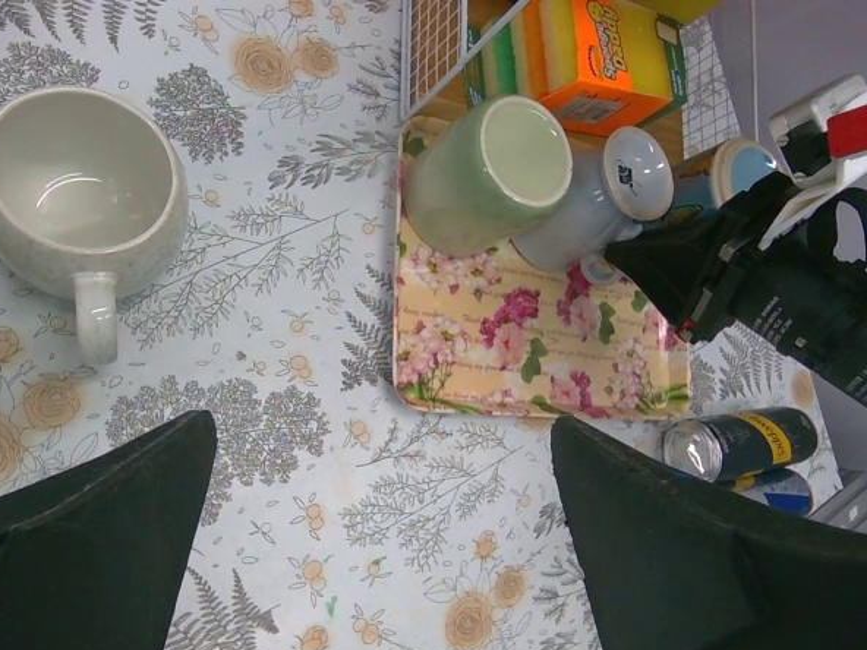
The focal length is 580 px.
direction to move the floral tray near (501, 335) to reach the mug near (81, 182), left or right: left
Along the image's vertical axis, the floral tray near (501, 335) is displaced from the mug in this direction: down.
